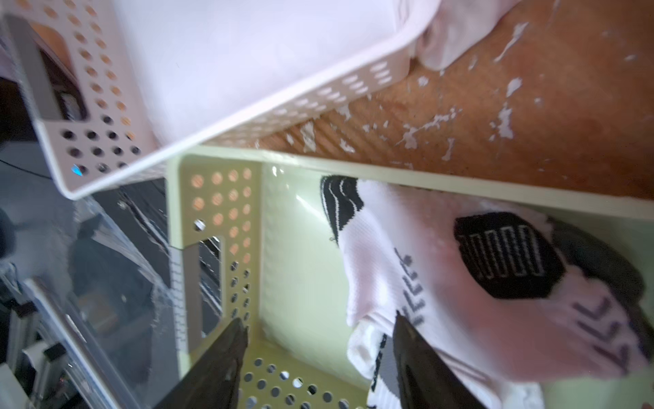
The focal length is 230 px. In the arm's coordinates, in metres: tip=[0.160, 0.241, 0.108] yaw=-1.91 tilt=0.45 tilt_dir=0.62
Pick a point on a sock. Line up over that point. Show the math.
Sock: at (457, 260)
Where the gripper would land: (350, 273)
Gap right in the image ≈ 0.054 m
Gap up in the image ≈ 0.019 m
Image right, in the arm's axes = (cos(yaw), sin(yaw)) = (cos(-1.91), sin(-1.91)) = (-0.333, -0.943)
Image up, in the arm's axes = (-sin(yaw), cos(yaw)) = (0.943, -0.333)
Move = gap right × image right + gap up × image up = 0.054 × (-0.333, -0.943) + 0.019 × (0.943, -0.333) = (0.000, -0.057) m
Goal = tip + move = (0.160, 0.241) + (0.000, -0.057) = (0.160, 0.184) m
Distance to move = √(0.000² + (-0.057)²) = 0.057 m
Lined up before moving (within 0.02 m)? 0.057 ≥ 0.02, so no
